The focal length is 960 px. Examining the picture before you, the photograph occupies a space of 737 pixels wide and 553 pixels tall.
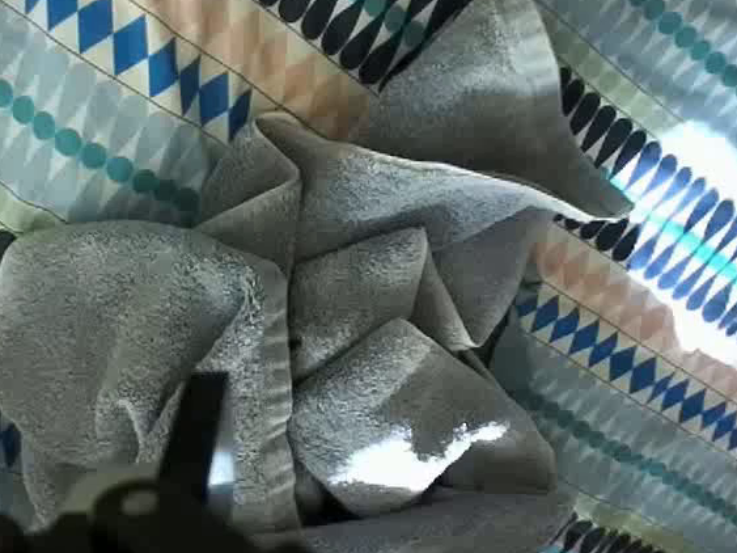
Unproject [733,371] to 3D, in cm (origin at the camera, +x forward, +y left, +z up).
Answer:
(80.4, -29.7, -7.8)

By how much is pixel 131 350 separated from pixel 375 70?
0.225 m

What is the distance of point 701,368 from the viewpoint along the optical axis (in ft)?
2.601

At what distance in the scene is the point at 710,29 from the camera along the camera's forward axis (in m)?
0.660

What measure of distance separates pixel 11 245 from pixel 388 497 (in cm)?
29.2

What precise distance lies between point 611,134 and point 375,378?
24.4 cm

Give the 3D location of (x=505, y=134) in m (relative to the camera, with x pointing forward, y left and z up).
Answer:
(0.621, -0.087, 0.091)

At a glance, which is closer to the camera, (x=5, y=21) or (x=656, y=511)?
(x=5, y=21)

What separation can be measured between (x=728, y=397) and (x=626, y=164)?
0.248 meters

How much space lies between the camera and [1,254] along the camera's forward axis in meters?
0.576

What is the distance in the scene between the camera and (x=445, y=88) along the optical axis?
23.38 inches

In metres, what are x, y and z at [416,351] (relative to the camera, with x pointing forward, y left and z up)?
(0.608, -0.030, -0.048)

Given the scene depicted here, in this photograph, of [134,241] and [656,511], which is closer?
[134,241]

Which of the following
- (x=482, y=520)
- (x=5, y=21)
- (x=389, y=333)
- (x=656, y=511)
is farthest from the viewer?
(x=656, y=511)

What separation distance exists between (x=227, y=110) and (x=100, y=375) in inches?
7.06

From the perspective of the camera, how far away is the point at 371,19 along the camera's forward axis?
57.9 cm

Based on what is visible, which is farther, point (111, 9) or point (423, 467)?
point (423, 467)

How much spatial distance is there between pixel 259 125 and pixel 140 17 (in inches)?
3.62

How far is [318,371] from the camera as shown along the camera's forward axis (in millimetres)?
589

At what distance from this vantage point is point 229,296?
552 millimetres

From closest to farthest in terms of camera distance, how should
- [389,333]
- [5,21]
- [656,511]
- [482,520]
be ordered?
[5,21] < [389,333] < [482,520] < [656,511]

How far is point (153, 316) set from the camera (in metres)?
0.554

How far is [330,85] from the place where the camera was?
1.919ft
